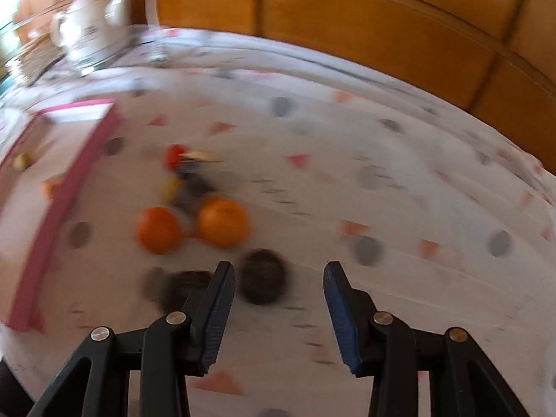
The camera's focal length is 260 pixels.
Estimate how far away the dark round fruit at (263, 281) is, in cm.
20.1
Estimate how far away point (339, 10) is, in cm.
31.5
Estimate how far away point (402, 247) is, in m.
0.231
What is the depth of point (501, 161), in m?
0.308
